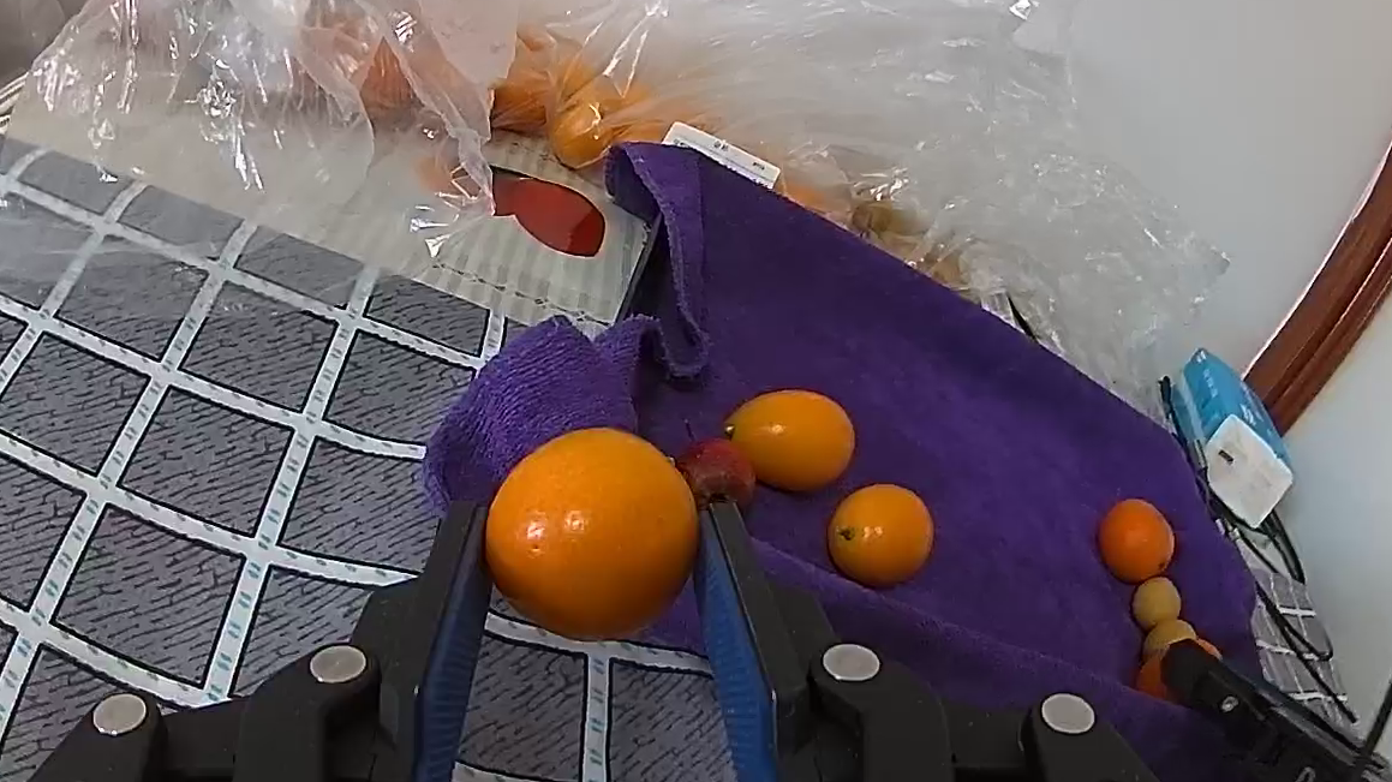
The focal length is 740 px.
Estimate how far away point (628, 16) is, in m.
0.346
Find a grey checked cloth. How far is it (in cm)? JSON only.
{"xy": [213, 447], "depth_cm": 16.4}
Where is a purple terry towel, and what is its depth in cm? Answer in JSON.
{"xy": [1013, 447], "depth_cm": 30.8}
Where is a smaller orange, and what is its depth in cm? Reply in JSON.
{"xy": [1133, 539], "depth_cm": 25.2}
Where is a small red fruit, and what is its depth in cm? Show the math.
Pixel: (712, 469)
Opposite edges: (700, 441), (739, 508)
Apparent span = √((739 − 700)² + (508 − 441)²) = 78 px
Physical span ≈ 2.2 cm
Depth = focal length × physical span ÷ apparent span = 740 × 2.2 ÷ 78 = 20.9 cm
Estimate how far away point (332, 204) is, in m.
0.228
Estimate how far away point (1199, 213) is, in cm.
43.4
